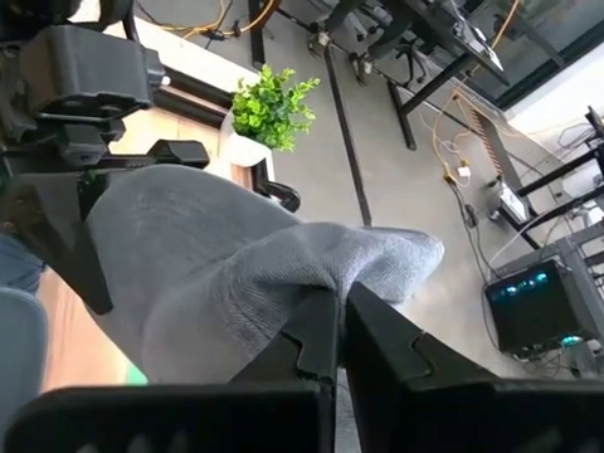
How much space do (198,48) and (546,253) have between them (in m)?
2.76

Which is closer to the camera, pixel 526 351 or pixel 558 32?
pixel 526 351

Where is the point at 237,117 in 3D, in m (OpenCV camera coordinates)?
(-0.090, -0.151, 0.566)

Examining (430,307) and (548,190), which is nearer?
(430,307)

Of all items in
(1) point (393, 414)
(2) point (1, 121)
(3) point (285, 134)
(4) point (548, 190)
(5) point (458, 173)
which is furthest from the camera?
(4) point (548, 190)

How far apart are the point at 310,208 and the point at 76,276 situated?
192.6cm

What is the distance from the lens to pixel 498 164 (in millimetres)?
4204

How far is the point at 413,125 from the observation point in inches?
137.66

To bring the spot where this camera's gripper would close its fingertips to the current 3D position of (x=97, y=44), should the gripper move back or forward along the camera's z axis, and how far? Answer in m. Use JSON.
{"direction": "forward", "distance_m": 0.086}

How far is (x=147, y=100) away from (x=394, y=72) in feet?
12.66

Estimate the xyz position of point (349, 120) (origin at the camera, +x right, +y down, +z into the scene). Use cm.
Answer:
(33.2, -74.6, 286.2)

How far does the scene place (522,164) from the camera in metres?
4.50

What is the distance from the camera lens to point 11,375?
333 mm

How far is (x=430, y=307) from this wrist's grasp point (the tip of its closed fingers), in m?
2.39

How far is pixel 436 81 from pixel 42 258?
11.228 feet

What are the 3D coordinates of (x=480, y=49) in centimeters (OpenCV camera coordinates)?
(114.1, -113.3, 259.1)

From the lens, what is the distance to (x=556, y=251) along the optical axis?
106.20 inches

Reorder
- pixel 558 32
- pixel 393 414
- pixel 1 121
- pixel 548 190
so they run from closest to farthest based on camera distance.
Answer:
1. pixel 393 414
2. pixel 1 121
3. pixel 548 190
4. pixel 558 32

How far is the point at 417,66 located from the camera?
404.8cm

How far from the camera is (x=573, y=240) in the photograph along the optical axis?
2709 millimetres

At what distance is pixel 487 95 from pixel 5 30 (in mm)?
5472

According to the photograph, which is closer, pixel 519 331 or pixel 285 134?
pixel 285 134

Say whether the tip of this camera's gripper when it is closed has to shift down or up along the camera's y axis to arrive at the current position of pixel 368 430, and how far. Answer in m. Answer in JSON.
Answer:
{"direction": "down", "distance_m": 0.020}

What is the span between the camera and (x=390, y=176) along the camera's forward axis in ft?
9.28

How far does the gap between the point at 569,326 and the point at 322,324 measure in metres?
2.78

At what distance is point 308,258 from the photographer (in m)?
0.10

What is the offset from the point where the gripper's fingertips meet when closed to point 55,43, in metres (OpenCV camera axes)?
(-0.122, -0.101, 0.074)
